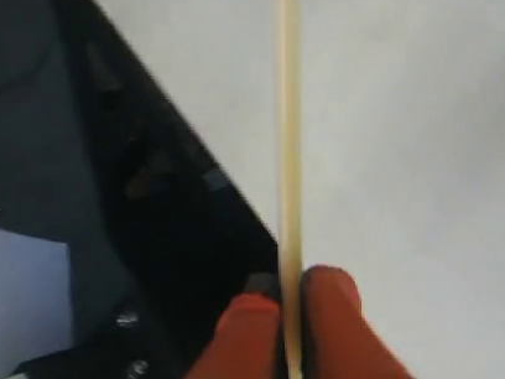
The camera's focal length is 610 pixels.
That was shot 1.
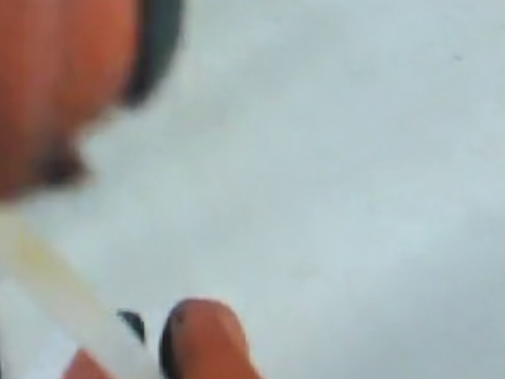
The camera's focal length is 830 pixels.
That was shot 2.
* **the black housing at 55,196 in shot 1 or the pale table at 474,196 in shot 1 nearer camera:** The pale table.
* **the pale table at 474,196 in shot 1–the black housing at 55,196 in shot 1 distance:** 29.9 cm.
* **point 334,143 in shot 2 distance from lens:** 36.0 cm.
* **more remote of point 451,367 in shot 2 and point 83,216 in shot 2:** Point 83,216 in shot 2.
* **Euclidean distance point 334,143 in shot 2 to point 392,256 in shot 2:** 5.7 cm.
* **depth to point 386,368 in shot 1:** 8.4 cm.
